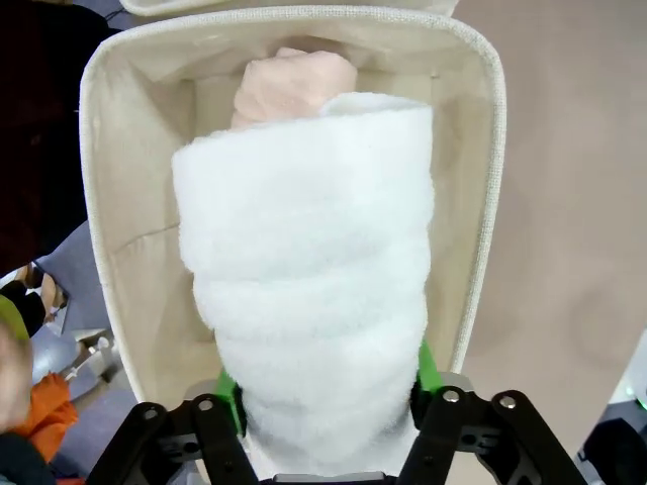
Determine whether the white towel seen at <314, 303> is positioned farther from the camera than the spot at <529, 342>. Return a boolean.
False

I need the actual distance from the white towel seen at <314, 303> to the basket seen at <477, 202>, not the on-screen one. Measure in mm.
Around 118mm, point to point.

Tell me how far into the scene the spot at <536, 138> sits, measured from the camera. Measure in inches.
The depth is 10.6in.

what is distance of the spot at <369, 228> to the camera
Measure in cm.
Estimated at 8.4cm.

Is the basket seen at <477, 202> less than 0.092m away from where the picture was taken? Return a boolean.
False

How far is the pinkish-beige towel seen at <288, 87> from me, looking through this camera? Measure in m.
Close to 0.207m.

